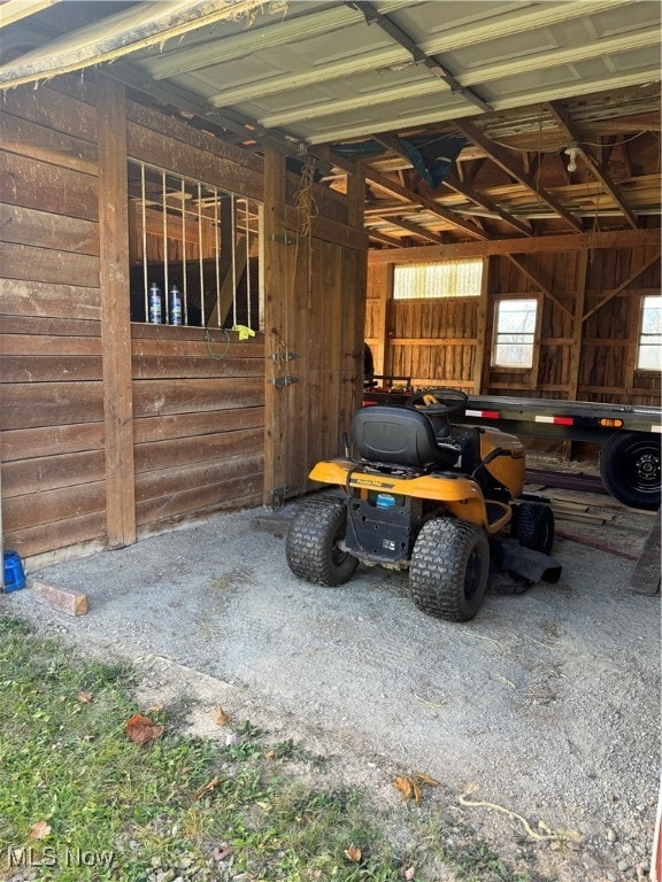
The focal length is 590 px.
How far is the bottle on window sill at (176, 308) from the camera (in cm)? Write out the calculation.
Edge pixels: (175, 285), (175, 325)
Physical size: about 30.7 cm
Size in the image = 325 - 285 = 40 px
Distance from the camera = focal length * physical size / size in the image = 590 * 30.7 / 40 = 452.8 cm
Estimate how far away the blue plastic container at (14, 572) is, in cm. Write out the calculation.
Edge pixels: (11, 550), (12, 592)
Physical size: about 24.7 cm
Size in the image = sqrt((12 - 11)^2 + (592 - 550)^2) = 42 px
Distance from the camera = focal length * physical size / size in the image = 590 * 24.7 / 42 = 347.0 cm
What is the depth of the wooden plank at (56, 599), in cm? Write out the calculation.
Edge pixels: (31, 590), (88, 607)
Physical size: about 31.9 cm
Size in the image = sqrt((88 - 31)^2 + (607 - 590)^2) = 59 px
Distance from the camera = focal length * physical size / size in the image = 590 * 31.9 / 59 = 319.0 cm
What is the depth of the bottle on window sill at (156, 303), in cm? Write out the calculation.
Edge pixels: (155, 283), (155, 324)
Physical size: about 30.3 cm
Size in the image = 324 - 283 = 41 px
Distance from the camera = focal length * physical size / size in the image = 590 * 30.3 / 41 = 436.0 cm
